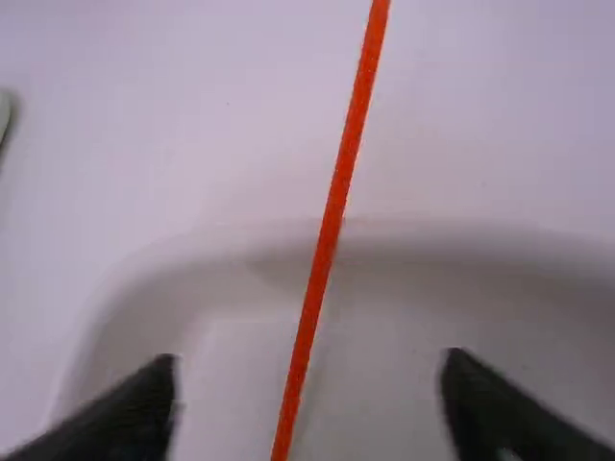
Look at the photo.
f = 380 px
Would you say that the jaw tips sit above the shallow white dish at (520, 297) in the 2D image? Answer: no
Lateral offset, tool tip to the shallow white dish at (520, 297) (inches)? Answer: right 2.8 in
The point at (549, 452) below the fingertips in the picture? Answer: yes
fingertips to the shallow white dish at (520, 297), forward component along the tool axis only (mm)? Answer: about 37 mm
